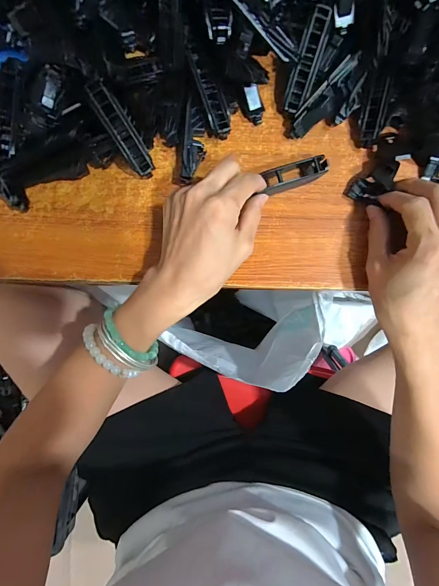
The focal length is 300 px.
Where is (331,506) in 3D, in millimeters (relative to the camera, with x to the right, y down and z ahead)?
(118, 224, 311)

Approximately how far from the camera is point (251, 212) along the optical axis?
246mm

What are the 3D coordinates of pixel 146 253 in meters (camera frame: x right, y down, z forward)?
(-0.066, -0.036, 0.278)

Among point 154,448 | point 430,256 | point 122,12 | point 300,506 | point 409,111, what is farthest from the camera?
point 154,448

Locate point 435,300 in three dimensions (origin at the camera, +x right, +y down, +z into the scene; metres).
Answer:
(0.164, 0.006, 0.227)

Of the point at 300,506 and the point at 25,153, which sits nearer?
the point at 25,153

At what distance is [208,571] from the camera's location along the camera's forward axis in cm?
17.8

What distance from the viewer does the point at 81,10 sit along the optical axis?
212mm

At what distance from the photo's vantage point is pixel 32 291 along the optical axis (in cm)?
32.2

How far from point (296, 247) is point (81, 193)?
20.3 cm

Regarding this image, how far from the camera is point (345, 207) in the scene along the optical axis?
10.70 inches

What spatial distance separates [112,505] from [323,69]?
521 mm

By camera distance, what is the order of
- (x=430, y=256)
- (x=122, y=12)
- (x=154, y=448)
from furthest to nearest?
(x=154, y=448)
(x=122, y=12)
(x=430, y=256)

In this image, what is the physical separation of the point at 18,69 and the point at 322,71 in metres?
0.254

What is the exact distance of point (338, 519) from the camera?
0.299 meters

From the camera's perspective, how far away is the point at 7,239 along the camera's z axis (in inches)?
11.04

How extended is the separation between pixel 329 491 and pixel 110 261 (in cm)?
37.7

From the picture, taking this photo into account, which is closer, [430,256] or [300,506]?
[430,256]

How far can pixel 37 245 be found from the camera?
0.279 meters

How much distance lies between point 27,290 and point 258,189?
257 mm

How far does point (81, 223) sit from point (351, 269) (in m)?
0.248

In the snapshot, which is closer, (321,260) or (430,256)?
(430,256)

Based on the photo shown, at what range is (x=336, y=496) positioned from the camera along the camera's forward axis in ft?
1.206
